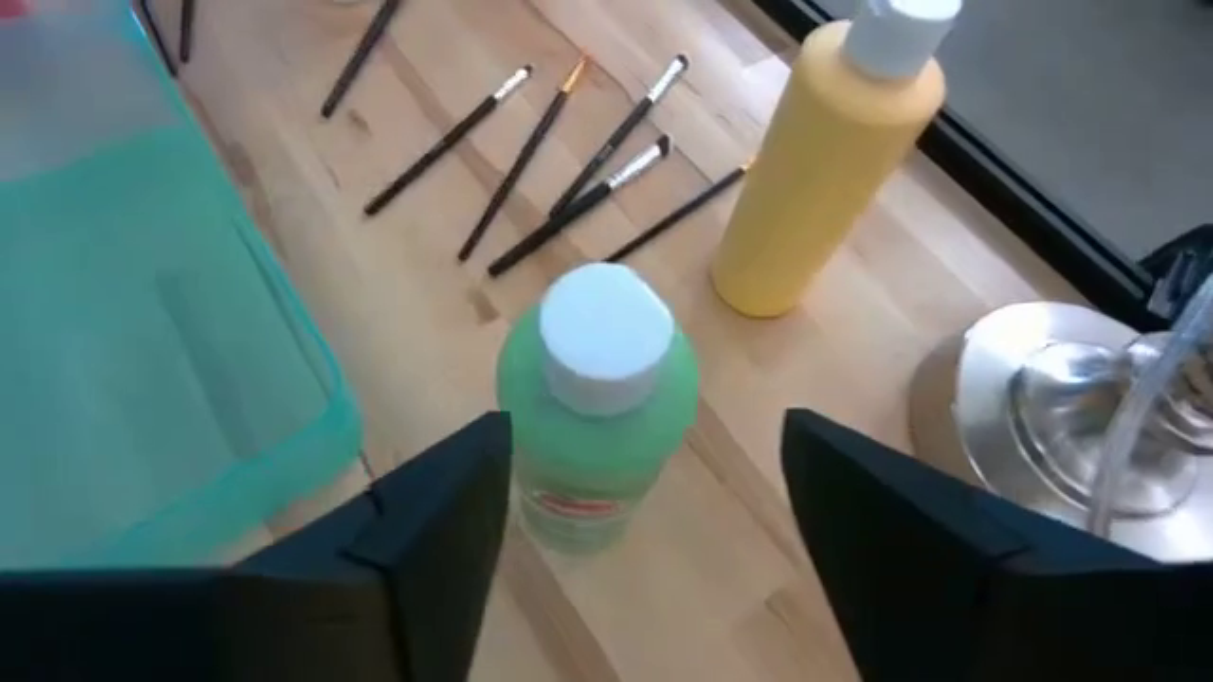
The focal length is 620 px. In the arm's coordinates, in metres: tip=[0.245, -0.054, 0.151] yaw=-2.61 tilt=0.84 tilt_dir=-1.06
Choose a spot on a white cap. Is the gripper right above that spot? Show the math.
White cap: pixel (603, 315)
Going straight down, the gripper lands at: (643, 497)
Error right in the image: about -0.011 m
Error up in the image: about 0.027 m
Image right, in the arm's axes = (cos(yaw), sin(yaw)) = (cos(-2.61), sin(-2.61)) = (-0.862, -0.507)
Image up, in the arm's axes = (-sin(yaw), cos(yaw)) = (0.507, -0.862)
Move = error right * image right + error up * image up = -0.011 * (-0.862, -0.507) + 0.027 * (0.507, -0.862) = (0.023, -0.018) m
New position = tip + move = (0.245, -0.054) + (0.023, -0.018) = (0.268, -0.072) m
Distance to move = sqrt(0.023^2 + (-0.018)^2) = 0.029 m
Lined up (within 0.02 m)? 0.029 >= 0.02, so no
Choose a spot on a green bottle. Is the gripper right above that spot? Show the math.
Green bottle: pixel (596, 362)
Going straight down, the gripper lands at: (643, 497)
Error right in the image: about -0.012 m
Error up in the image: about 0.017 m
Image right, in the arm's axes = (cos(yaw), sin(yaw)) = (cos(-2.61), sin(-2.61)) = (-0.862, -0.507)
Image up, in the arm's axes = (-sin(yaw), cos(yaw)) = (0.507, -0.862)
Move = error right * image right + error up * image up = -0.012 * (-0.862, -0.507) + 0.017 * (0.507, -0.862) = (0.019, -0.009) m
New position = tip + move = (0.245, -0.054) + (0.019, -0.009) = (0.264, -0.063) m
Distance to move = sqrt(0.019^2 + (-0.009)^2) = 0.021 m
Lined up (within 0.02 m)? 0.021 >= 0.02, so no
